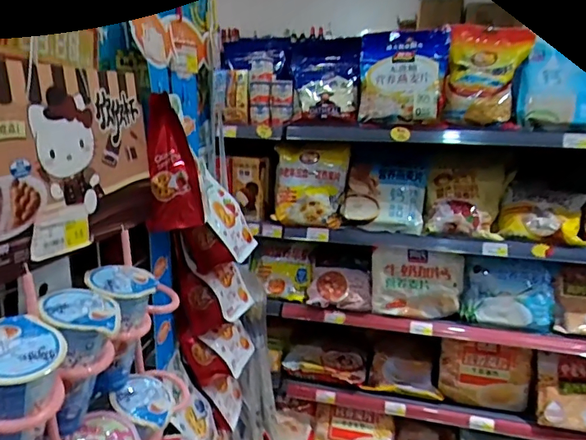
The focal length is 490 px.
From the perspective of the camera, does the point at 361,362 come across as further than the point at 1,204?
Yes

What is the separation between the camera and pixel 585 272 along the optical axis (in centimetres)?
147.0

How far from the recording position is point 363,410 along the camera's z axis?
1.768 metres

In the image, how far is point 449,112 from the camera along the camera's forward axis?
1.585m

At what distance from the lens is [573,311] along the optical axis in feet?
4.872

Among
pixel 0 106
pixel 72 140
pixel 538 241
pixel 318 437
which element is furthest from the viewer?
pixel 318 437

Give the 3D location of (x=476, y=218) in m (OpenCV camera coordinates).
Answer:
(0.586, -0.004, 1.557)

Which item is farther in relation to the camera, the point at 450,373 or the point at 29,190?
the point at 450,373

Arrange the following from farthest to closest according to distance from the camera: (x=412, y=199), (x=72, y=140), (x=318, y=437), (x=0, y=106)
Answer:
(x=318, y=437)
(x=412, y=199)
(x=72, y=140)
(x=0, y=106)

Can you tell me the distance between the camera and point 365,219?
5.410 feet

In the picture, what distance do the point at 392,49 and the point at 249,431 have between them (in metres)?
1.249

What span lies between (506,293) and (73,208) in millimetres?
1451

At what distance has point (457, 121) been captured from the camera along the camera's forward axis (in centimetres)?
156.3

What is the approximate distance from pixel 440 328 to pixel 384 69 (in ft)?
2.878

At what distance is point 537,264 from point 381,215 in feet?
1.632

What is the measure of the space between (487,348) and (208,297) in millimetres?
1268

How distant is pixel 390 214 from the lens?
1.625 meters

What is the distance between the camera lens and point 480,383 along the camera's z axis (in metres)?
1.656

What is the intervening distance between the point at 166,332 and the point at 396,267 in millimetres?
1136

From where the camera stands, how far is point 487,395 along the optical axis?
1653 millimetres

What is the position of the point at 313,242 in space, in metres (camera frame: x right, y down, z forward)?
(0.073, 0.082, 1.778)

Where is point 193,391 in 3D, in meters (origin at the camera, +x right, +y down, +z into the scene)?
(-0.142, 0.245, 0.696)

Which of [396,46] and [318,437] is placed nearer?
[396,46]
